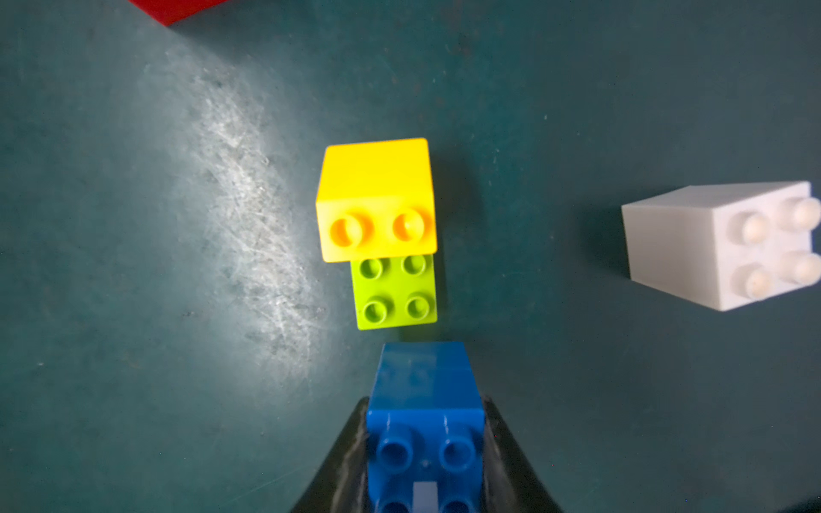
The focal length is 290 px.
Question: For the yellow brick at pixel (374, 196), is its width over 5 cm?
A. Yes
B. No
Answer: B.

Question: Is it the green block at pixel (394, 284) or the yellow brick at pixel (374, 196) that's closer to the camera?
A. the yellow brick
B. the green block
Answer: A.

